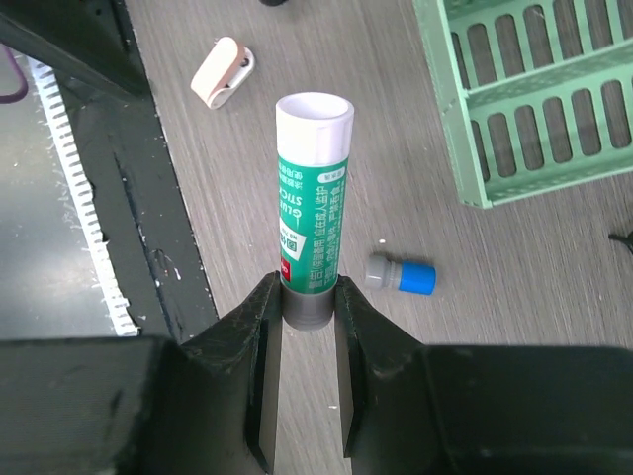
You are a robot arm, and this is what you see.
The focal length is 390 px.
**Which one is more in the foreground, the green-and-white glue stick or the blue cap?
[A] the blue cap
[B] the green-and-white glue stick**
B

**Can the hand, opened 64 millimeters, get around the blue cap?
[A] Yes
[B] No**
A

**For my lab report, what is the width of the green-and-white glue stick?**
18 millimeters

